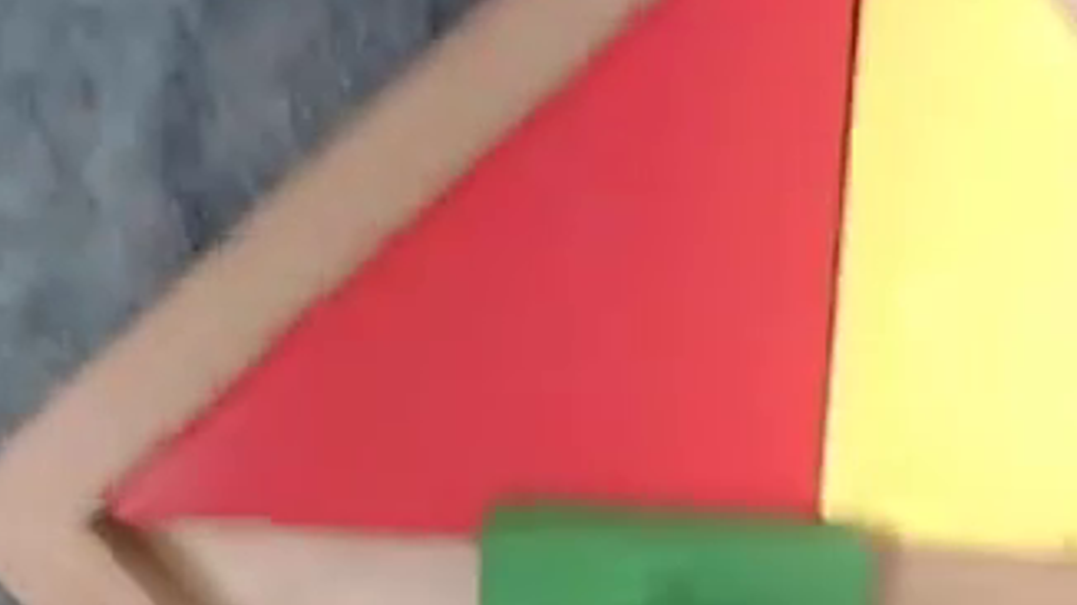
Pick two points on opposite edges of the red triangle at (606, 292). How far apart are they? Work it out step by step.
Real size ≈ 4.7 cm
Opposite edges: (485, 159), (808, 514)
Apparent size = √((808 − 485)² + (514 − 159)²) = 480 px
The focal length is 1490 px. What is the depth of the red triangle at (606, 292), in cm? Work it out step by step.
Distance from the camera = focal length × real size ÷ apparent size = 1490 × 4.7 ÷ 480 = 14.6 cm
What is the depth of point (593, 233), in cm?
14.5
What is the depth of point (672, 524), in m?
0.15
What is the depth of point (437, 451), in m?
0.15
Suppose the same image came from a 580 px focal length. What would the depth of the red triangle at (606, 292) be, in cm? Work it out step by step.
Distance from the camera = focal length × real size ÷ apparent size = 580 × 4.7 ÷ 480 = 5.7 cm
